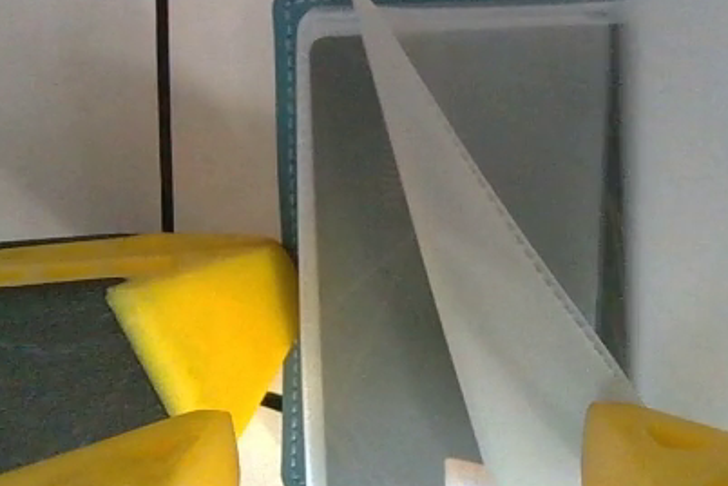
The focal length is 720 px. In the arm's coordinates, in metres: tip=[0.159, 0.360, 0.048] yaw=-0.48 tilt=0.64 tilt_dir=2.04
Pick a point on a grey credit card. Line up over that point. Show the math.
Grey credit card: pixel (373, 267)
Where the gripper would land: (515, 358)
Offset right in the image ≈ -0.020 m
Offset up in the image ≈ 0.017 m
Image right, in the arm's axes = (cos(yaw), sin(yaw)) = (cos(-0.48), sin(-0.48)) = (0.887, -0.462)
Image up, in the arm's axes = (-sin(yaw), cos(yaw)) = (0.462, 0.887)
Move = offset right × image right + offset up × image up = -0.020 × (0.887, -0.462) + 0.017 × (0.462, 0.887) = (-0.010, 0.024) m
Target = tip + move = (0.159, 0.360) + (-0.010, 0.024) = (0.149, 0.384) m
Distance to move = √((-0.010)² + 0.024²) = 0.026 m
Already lined up (within 0.02 m)? 0.026 ≥ 0.02, so no
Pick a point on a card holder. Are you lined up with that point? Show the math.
Card holder: pixel (288, 194)
Where the gripper would land: (515, 358)
Offset right in the image ≈ -0.046 m
Offset up in the image ≈ 0.027 m
Image right, in the arm's axes = (cos(yaw), sin(yaw)) = (cos(-0.48), sin(-0.48)) = (0.887, -0.462)
Image up, in the arm's axes = (-sin(yaw), cos(yaw)) = (0.462, 0.887)
Move = offset right × image right + offset up × image up = -0.046 × (0.887, -0.462) + 0.027 × (0.462, 0.887) = (-0.028, 0.045) m
Target = tip + move = (0.159, 0.360) + (-0.028, 0.045) = (0.131, 0.405) m
Distance to move = √((-0.028)² + 0.045²) = 0.053 m
Lined up (within 0.02 m)? 0.053 ≥ 0.02, so no
